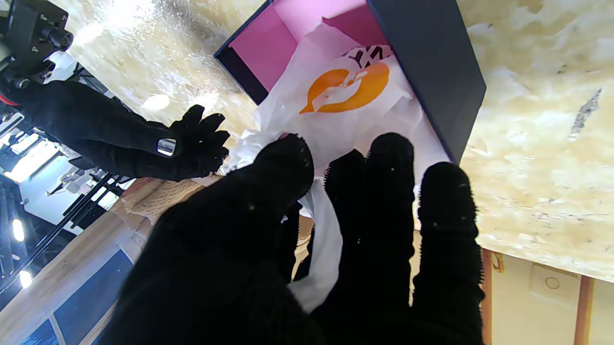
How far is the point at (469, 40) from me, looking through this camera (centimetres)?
16.4
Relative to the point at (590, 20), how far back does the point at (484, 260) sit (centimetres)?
24.4
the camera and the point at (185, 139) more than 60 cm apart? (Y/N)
N.
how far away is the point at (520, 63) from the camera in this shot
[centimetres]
16.0
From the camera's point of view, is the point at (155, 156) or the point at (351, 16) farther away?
point at (155, 156)
